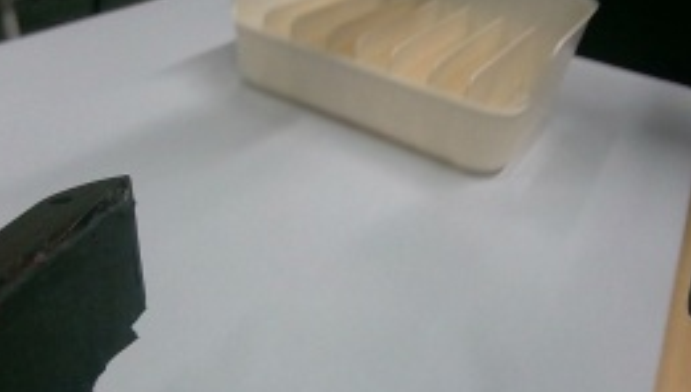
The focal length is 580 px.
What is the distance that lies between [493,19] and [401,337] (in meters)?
0.279

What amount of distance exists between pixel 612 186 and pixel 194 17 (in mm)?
394

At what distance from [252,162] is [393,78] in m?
0.101

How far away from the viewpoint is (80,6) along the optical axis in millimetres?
2221

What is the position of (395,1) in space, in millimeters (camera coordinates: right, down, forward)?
(40, -151, 442)

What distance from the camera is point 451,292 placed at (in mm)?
281

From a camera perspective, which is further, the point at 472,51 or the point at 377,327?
the point at 472,51

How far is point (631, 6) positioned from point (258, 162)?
0.504 meters

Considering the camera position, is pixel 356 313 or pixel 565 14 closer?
pixel 356 313

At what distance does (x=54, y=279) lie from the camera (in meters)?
0.068

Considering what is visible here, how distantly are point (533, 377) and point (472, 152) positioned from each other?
151 mm

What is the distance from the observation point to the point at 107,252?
0.259 feet

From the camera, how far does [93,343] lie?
0.077 meters

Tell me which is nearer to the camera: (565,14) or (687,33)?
(565,14)

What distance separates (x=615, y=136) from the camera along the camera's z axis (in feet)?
1.406

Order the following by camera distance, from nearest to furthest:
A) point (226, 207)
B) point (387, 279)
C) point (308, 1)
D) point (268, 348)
point (268, 348)
point (387, 279)
point (226, 207)
point (308, 1)

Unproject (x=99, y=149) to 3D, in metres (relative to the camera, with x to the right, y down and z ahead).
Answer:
(-0.148, -0.028, 0.351)

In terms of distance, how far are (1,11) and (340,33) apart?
164.5 centimetres

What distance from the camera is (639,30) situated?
0.636 m

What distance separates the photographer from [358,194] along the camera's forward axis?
1.112 feet

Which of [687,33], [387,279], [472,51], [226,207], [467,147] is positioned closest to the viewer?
[387,279]

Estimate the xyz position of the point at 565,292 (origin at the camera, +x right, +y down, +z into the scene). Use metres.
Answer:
(0.111, 0.049, 0.288)

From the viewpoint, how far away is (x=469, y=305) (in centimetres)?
27.5
